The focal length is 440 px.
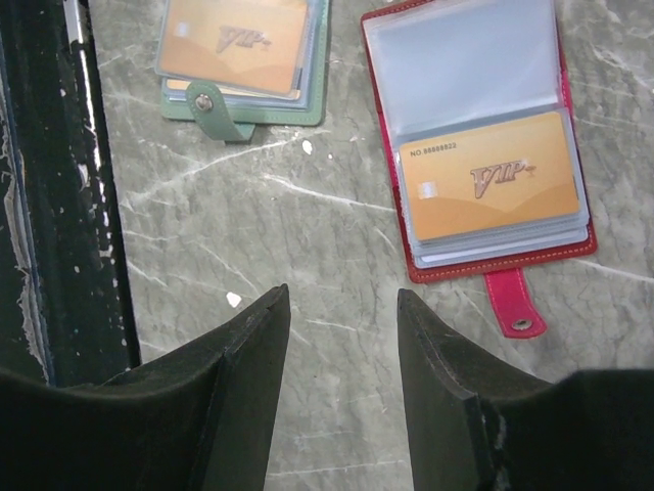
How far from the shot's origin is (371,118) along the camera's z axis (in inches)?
10.25

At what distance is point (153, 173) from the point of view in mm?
295

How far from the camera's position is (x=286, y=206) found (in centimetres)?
27.6

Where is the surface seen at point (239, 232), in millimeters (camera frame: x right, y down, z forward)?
(-55, -8, 284)

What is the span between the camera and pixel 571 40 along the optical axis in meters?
0.23

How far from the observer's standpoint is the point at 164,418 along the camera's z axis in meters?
0.06

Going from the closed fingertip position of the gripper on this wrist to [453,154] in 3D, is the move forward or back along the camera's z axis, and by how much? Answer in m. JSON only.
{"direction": "forward", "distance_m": 0.086}

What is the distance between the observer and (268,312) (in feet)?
0.39

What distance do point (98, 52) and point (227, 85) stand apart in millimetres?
99

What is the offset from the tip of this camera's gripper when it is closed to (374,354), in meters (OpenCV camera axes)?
(0.025, 0.048, 0.120)

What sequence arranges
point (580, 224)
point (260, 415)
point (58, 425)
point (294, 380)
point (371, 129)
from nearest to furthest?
point (58, 425) → point (260, 415) → point (580, 224) → point (371, 129) → point (294, 380)

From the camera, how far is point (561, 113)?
225 mm

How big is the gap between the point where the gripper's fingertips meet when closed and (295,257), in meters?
0.13

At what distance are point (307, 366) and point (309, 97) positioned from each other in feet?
0.54

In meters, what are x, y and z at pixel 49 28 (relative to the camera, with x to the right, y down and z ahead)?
(-0.184, -0.144, 0.304)

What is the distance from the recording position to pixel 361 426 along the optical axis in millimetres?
275

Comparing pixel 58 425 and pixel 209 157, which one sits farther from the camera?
pixel 209 157

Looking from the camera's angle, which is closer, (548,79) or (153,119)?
(548,79)

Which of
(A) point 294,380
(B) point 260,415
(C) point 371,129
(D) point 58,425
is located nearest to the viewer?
(D) point 58,425

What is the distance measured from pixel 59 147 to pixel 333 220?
0.20 meters

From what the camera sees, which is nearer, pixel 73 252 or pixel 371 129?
pixel 371 129

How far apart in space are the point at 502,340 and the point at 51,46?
1.133ft

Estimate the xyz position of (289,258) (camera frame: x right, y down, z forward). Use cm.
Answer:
(-2.3, 0.8, 27.8)

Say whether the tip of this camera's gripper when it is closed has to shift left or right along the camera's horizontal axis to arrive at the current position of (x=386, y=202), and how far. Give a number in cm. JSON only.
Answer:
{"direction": "right", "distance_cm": 3.1}

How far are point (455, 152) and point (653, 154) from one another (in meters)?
0.11

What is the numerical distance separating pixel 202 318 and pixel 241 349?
0.697 ft

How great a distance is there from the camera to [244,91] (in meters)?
0.27
